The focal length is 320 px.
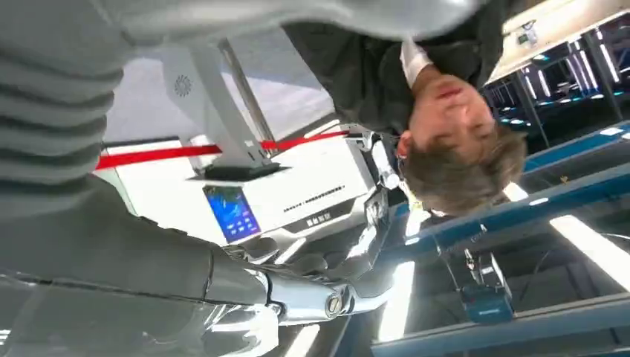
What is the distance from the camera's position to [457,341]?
6.726 feet

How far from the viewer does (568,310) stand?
5.867ft

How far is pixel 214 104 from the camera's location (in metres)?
1.347

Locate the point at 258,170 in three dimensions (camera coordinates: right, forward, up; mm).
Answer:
(-250, 1410, 44)

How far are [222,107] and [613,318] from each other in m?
2.272

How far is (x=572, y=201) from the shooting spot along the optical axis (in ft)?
9.979

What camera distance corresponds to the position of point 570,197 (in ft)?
9.941

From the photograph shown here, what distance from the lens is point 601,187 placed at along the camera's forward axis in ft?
9.620

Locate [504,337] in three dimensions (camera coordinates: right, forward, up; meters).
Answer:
(1.150, 1.933, -0.950)

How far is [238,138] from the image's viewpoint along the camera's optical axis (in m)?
1.390

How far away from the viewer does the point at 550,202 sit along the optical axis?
3.087m

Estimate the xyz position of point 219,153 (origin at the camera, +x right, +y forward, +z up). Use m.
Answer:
(-0.420, 1.407, 0.119)

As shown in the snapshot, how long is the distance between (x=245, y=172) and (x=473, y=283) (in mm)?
1517

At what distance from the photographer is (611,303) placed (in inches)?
66.61
